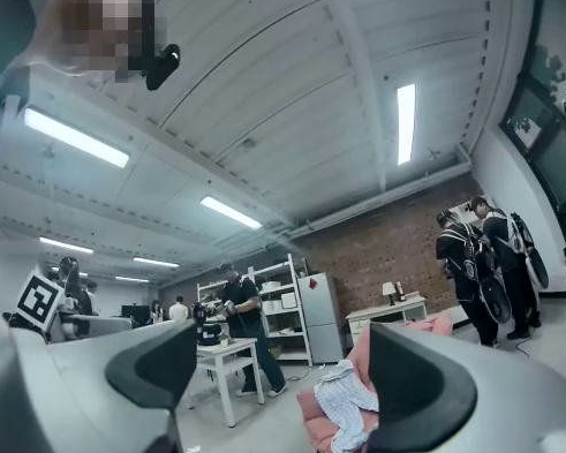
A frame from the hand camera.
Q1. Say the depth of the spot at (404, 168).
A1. Looks like 9.0 feet.

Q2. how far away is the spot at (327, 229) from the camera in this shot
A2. Maybe 11.9 feet.

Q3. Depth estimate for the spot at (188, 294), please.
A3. Around 16.8 feet.

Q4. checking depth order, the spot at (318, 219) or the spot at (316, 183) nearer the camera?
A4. The nearer one is the spot at (316, 183).

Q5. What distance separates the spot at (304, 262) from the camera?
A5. Its depth is about 11.8 feet.

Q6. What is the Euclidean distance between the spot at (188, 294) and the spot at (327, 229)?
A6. roughly 16.0 feet

